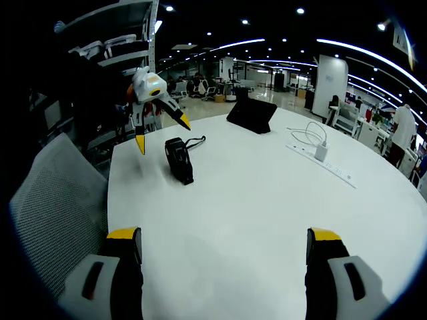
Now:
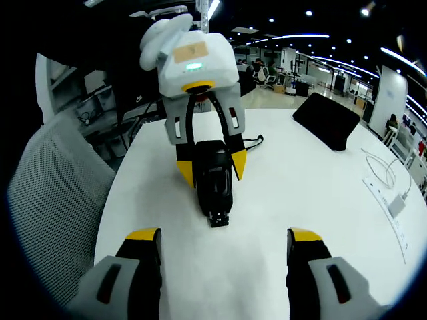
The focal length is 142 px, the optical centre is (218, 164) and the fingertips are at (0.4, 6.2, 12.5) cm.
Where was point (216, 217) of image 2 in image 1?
[186, 182]
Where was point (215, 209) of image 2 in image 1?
[184, 176]
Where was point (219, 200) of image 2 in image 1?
[184, 167]
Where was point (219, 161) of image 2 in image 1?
[179, 145]
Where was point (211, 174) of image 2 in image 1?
[177, 151]
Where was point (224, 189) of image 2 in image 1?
[185, 159]
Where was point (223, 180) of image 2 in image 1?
[184, 154]
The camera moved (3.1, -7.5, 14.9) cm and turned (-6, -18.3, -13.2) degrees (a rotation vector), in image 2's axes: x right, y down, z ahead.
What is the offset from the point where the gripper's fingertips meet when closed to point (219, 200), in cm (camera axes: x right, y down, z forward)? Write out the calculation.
Same point in image 1: (184, 167)
Lens distortion: small
Corrected for the turn = (184, 167) rotated by (6, 18.3, 13.2) degrees = (232, 150)
Shift in y = 150 - 200 = -50 px
Pixels from centre = 150 - 164 = -14 px
Depth = (focal length * move down - pixels from centre * move ahead) / shift = (142 * (-7.5) - (-14) * 14.9) / (-50) = (-1065 - (-208.6)) / (-50) = -856.4 / (-50) = 17.1 cm
Right of the camera ~ 0.0 cm
Down from the camera ~ 4.4 cm
From the fingertips = (right, down, depth) - fingertips = (0.0, 4.4, 17.1) - (0.4, 6.2, 12.5) = (-0.4, -1.8, 4.6) cm
Would the fingertips close on that exact spot? no
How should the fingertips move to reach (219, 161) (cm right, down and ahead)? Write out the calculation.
Same point in image 1: (179, 145)
Lens distortion: too large to triangulate
Depth ~ 16.3 cm
Right of the camera = (x - centre x) * depth / focal length = (219 - 218) * 16.3 / 142 = 0.1 cm
Down from the camera = (y - centre y) * depth / focal length = (161 - 164) * 16.3 / 142 = -0.3 cm
From the fingertips = (right, down, depth) - fingertips = (0.1, -0.3, 16.3) - (0.4, 6.2, 12.5) = (-0.3, -6.5, 3.8) cm
Would the fingertips close on that exact spot? no
